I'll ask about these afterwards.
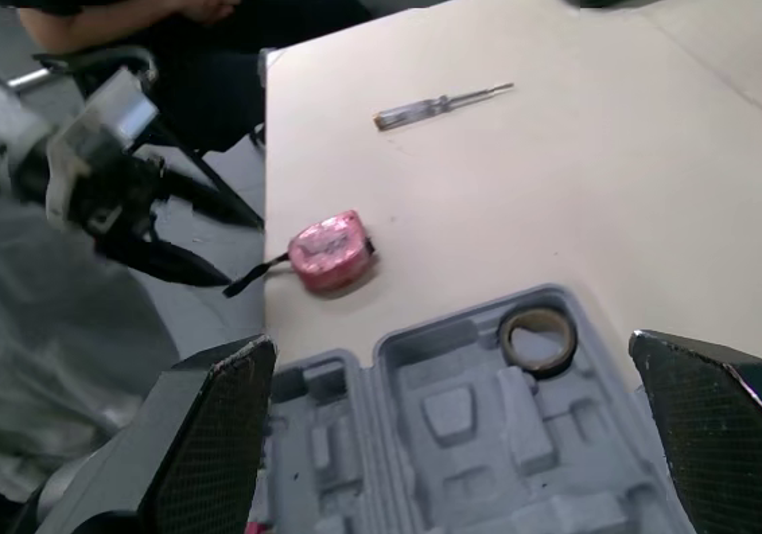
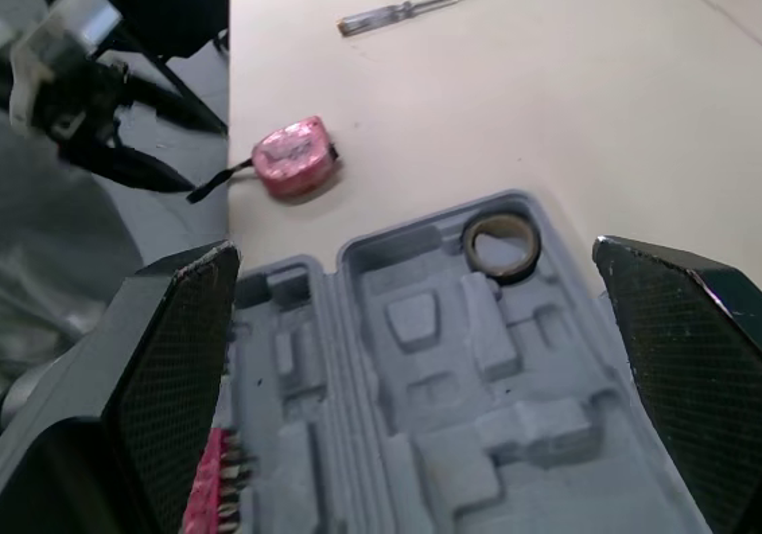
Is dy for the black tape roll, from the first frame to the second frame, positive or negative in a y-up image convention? Positive.
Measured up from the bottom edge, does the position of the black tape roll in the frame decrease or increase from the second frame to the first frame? Decrease.
